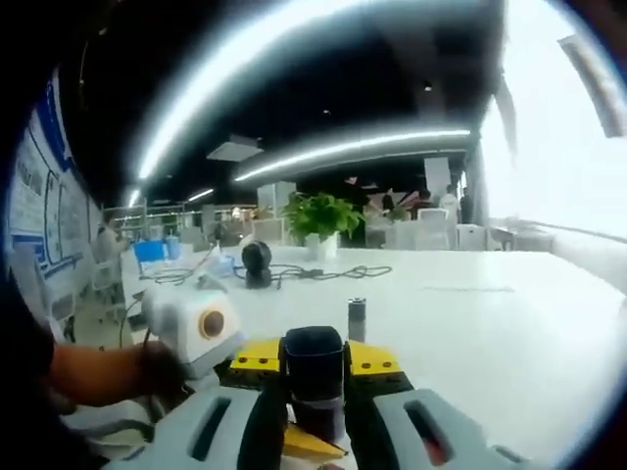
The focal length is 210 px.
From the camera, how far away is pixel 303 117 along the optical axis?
117.55 inches

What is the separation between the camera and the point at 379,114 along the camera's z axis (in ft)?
9.510

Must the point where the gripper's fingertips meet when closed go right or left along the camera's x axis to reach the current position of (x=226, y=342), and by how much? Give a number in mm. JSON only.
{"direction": "left", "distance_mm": 98}

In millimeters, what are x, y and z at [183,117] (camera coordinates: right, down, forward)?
(-2081, -1856, 2155)

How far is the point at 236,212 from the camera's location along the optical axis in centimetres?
509.6

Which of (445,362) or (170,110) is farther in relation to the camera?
(170,110)

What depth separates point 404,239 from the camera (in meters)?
1.493

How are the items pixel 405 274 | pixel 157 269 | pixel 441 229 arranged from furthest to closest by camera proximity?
1. pixel 441 229
2. pixel 157 269
3. pixel 405 274

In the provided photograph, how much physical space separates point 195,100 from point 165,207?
3366mm

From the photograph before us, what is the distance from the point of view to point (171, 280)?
0.667 meters

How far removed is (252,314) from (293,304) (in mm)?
107

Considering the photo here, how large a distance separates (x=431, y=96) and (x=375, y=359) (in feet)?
11.193

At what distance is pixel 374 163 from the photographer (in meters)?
5.145

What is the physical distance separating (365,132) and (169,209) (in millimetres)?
4942

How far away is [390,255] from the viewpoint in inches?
39.63

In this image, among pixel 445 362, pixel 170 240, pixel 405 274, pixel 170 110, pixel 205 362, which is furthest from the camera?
pixel 170 110

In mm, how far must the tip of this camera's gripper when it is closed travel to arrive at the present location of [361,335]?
169

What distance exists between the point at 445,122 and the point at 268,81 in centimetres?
304.7

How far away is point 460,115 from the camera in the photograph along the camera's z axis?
8.152ft

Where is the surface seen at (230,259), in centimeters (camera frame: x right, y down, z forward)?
(-37.3, 7.6, 77.9)

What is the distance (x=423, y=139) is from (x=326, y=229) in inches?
159.19

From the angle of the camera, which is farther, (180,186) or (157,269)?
(180,186)

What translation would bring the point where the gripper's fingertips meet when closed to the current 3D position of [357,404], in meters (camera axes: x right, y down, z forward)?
(0.001, 0.004, -0.070)

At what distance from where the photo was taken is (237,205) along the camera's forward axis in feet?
16.775

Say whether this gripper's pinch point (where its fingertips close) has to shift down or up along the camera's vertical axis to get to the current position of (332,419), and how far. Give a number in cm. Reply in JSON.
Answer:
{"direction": "down", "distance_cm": 5.3}

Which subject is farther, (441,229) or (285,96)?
(285,96)

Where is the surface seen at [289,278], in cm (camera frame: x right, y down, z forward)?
(-11.6, 12.9, 70.4)
